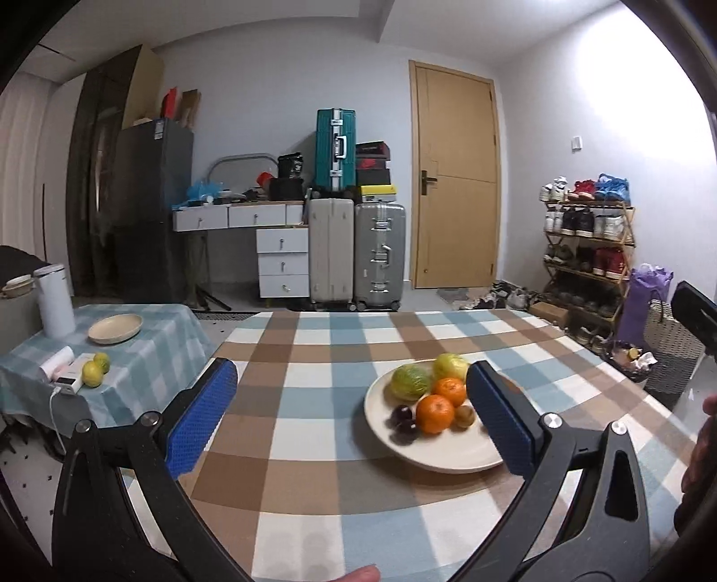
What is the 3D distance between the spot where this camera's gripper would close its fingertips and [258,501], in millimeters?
195

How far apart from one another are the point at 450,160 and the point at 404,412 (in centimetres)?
266.8

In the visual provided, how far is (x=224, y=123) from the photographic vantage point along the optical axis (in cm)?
215.6

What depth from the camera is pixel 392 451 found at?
23.1 cm

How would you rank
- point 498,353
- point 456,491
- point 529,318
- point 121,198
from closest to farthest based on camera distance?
point 456,491
point 498,353
point 529,318
point 121,198

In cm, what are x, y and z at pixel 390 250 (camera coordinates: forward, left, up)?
(191.7, -26.7, 21.1)

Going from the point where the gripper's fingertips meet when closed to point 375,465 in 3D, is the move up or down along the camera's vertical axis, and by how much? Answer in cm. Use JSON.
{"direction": "down", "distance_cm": 15.5}

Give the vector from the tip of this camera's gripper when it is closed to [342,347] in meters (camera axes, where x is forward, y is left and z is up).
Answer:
(0.371, 0.018, -0.088)

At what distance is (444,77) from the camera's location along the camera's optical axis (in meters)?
2.231

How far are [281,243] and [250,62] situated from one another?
2.065 metres

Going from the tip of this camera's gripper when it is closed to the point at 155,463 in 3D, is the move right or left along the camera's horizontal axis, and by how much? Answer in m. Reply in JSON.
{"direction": "left", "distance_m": 0.048}

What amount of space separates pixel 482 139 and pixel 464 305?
177.3 centimetres

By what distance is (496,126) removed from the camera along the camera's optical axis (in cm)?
236.5

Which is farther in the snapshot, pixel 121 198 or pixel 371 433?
pixel 121 198

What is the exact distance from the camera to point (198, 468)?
20.4cm

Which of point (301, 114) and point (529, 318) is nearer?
point (529, 318)

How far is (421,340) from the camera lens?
529 mm

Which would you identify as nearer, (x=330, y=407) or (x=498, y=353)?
(x=330, y=407)

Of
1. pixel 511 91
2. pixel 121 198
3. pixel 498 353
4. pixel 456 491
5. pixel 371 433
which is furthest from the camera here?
pixel 511 91

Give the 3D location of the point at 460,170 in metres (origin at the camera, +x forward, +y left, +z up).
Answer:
(2.435, -1.077, 1.099)

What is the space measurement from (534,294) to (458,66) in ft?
8.350

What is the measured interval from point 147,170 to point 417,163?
2.414 metres

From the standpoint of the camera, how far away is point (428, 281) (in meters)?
2.609

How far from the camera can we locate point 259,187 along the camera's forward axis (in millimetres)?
2190

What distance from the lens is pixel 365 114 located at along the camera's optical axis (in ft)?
7.436

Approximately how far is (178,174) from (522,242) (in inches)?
127.70

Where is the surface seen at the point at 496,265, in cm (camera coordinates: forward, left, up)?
(264.2, -153.0, 16.3)
